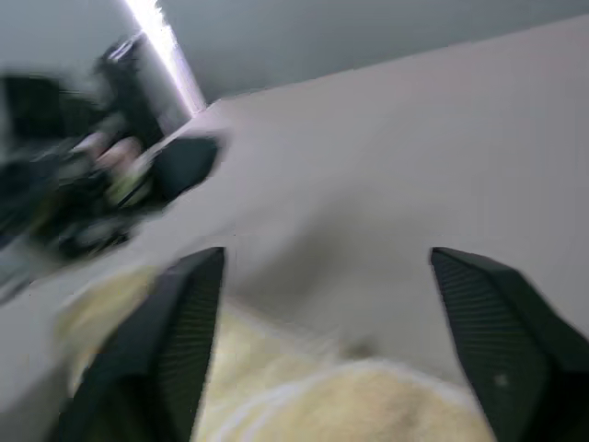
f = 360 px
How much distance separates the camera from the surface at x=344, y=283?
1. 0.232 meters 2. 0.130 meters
1. 0.232 meters
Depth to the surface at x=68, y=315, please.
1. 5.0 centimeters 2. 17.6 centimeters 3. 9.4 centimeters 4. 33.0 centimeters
4. 33.0 centimeters
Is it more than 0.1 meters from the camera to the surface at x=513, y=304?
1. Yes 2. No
2. No
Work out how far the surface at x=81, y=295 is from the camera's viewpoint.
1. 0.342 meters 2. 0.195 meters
1. 0.342 meters
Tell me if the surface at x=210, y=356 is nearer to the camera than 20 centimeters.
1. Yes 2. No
1. Yes
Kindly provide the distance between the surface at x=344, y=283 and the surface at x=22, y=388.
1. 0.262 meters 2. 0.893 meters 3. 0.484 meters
1. 0.262 meters
